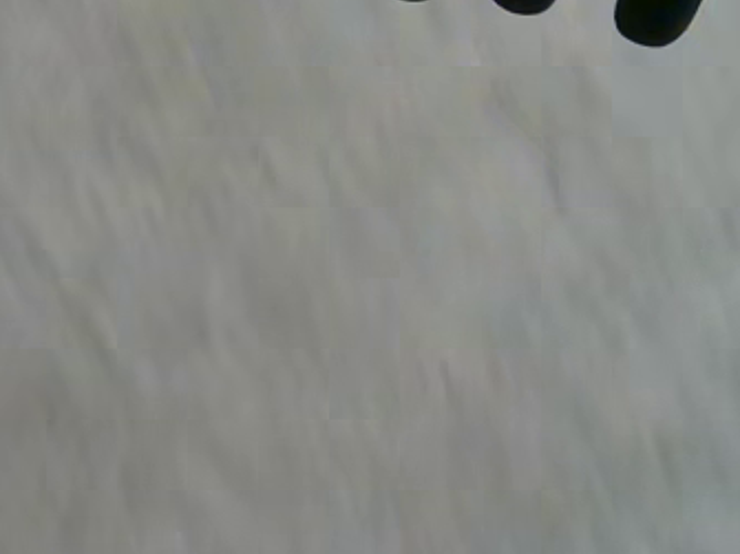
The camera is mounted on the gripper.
which one is more distant the spot at (58, 497) or the spot at (657, 237)
The spot at (657, 237) lies farther out.
Is the spot at (632, 486) less than 0.8 meters out from the lens?
Yep
Give me the range from the camera to the spot at (60, 184).
0.515 meters from the camera.
What depth would a depth sensor at the camera report for the spot at (292, 32)?
I'd estimate 0.553 meters.
How far off is the spot at (548, 47) from whoever took this picture?
It's roughly 0.587 meters from the lens.
Estimate how far the spot at (632, 486) lies from the spot at (58, 497) in the physical scene.
~0.361 meters
From this vantage point, how far off is the spot at (60, 212)?
Depth: 0.514 meters.
dist the spot at (60, 184) to the spot at (60, 212)?
They're about 0.018 meters apart.
